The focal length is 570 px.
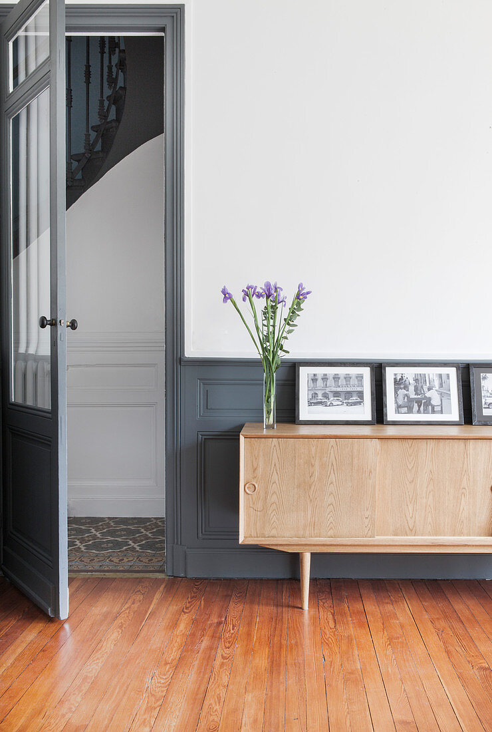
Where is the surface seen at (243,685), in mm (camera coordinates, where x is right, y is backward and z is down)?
(-10, -1854, 1037)

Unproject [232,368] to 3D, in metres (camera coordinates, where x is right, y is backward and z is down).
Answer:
(-0.07, -2.75, 0.01)

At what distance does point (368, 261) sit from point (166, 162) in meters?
1.07

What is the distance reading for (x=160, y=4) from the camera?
106 inches

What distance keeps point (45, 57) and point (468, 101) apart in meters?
1.91

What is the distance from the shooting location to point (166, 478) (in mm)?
2787

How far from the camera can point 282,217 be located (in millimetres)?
2723

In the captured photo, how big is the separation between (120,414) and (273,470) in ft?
5.48

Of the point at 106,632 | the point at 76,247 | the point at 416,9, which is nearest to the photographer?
the point at 106,632

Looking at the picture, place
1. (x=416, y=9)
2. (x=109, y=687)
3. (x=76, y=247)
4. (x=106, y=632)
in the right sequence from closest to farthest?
1. (x=109, y=687)
2. (x=106, y=632)
3. (x=416, y=9)
4. (x=76, y=247)

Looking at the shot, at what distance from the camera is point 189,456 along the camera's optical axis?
109 inches

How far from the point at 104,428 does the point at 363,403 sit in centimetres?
183

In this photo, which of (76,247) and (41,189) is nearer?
(41,189)

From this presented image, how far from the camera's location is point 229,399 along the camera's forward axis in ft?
9.04

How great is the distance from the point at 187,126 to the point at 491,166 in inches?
57.4

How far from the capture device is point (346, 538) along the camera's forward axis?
236 cm

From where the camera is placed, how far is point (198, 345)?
276cm

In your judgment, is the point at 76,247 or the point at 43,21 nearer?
the point at 43,21

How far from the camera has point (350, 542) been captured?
2359 mm

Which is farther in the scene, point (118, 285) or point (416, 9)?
point (118, 285)

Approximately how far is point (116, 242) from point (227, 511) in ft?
6.25

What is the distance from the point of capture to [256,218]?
8.94 feet

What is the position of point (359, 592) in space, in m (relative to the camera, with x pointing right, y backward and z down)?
(0.52, -2.60, 1.03)
